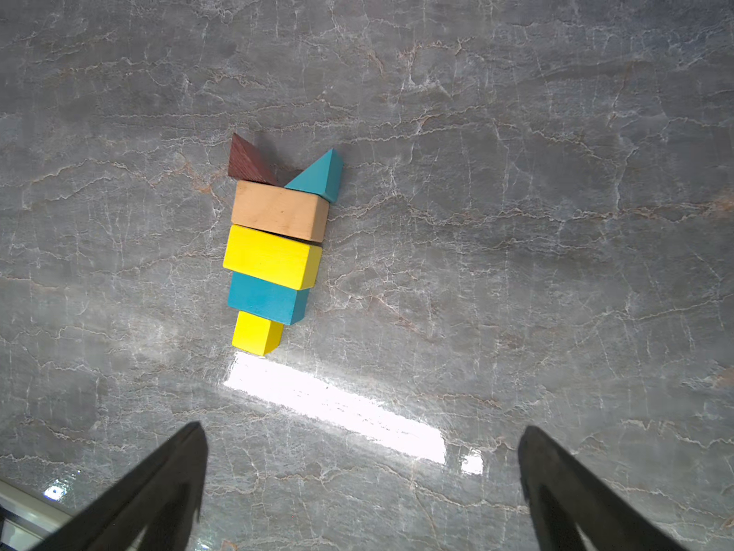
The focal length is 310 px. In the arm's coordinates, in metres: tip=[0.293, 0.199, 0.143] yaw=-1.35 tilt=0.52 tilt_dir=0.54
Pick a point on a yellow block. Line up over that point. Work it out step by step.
Yellow block: pixel (276, 249)
Where the gripper would land: (392, 347)
Error right in the picture: about -0.078 m
Error up in the picture: about 0.065 m
Picture right, in the arm's axes = (cos(yaw), sin(yaw)) = (cos(-1.35), sin(-1.35)) = (0.219, -0.976)
Picture up, in the arm's axes = (-sin(yaw), cos(yaw)) = (0.976, 0.219)
Move = error right * picture right + error up * picture up = -0.078 * (0.219, -0.976) + 0.065 * (0.976, 0.219) = (0.046, 0.090) m
Goal = tip + move = (0.293, 0.199) + (0.046, 0.090) = (0.339, 0.289) m
Length of the move = sqrt(0.046^2 + 0.090^2) = 0.101 m
Lined up already (within 0.02 m)? 0.101 >= 0.02, so no
